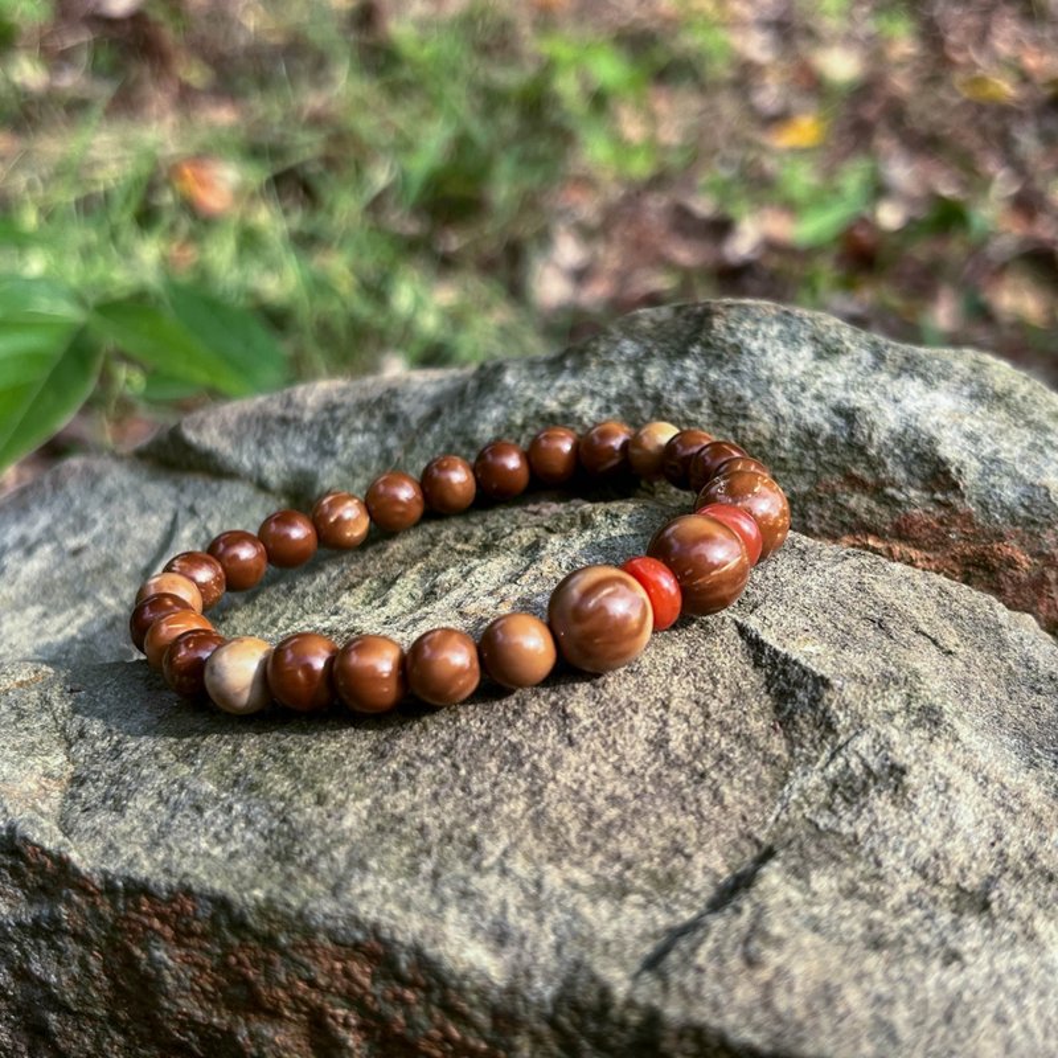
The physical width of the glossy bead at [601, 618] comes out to 1.1 cm.
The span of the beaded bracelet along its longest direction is 7.5 cm.
